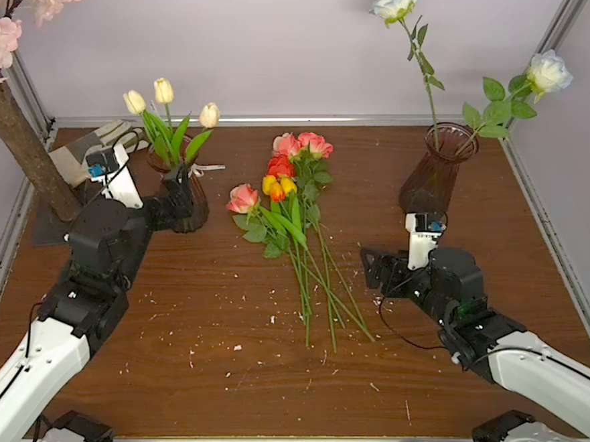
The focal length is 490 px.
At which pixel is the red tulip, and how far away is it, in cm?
(281, 166), 107.8 cm
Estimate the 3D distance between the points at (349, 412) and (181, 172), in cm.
48.9
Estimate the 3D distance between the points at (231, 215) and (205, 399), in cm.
36.6
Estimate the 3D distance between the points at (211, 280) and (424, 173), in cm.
47.2
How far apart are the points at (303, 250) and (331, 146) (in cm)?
27.8
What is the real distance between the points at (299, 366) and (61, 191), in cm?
57.2
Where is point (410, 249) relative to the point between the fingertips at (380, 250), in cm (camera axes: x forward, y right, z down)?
-9.7, 2.0, -1.9
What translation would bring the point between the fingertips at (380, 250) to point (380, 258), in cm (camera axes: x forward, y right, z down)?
-9.7, -2.8, -0.6
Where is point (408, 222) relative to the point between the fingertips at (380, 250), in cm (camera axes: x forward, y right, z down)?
-7.8, 2.4, -6.1
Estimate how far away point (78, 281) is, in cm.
60.0
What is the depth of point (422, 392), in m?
0.825
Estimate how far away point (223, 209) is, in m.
1.050
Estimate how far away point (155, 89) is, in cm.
86.8
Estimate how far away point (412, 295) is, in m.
0.753
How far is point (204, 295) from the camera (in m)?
0.943
